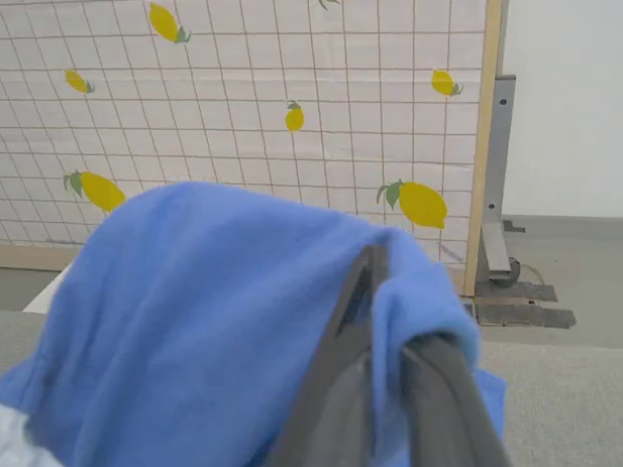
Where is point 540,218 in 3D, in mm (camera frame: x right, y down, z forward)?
(485, -31, 1006)

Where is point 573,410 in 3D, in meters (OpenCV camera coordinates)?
(0.172, 0.116, 0.313)

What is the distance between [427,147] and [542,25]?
306 millimetres

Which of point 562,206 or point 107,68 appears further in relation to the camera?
point 562,206

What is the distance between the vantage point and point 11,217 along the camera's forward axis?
1.072 metres

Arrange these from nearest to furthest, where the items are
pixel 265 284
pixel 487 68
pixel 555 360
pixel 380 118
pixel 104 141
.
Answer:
pixel 265 284
pixel 555 360
pixel 487 68
pixel 380 118
pixel 104 141

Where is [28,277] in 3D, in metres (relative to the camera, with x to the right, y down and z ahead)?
(-0.590, 0.092, 1.122)

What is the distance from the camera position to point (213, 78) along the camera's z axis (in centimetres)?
79.5

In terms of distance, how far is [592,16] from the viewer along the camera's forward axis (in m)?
0.773

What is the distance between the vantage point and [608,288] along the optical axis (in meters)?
0.905

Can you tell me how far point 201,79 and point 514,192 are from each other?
637 mm

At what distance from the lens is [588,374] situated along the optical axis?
34.0 cm

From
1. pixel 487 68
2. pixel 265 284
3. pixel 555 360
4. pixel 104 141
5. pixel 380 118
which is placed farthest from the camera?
pixel 104 141

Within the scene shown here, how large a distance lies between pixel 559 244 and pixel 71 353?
1.053 metres

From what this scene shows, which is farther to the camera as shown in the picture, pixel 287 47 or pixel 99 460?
pixel 287 47

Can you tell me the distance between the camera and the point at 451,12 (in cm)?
65.4

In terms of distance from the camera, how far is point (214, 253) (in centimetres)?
12.9

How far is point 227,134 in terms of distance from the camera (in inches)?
33.31

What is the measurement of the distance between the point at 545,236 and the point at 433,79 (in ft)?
1.685

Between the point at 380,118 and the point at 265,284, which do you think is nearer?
the point at 265,284

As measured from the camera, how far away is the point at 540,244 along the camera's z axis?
1015 mm

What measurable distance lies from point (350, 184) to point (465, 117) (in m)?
0.220

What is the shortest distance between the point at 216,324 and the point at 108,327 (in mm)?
33
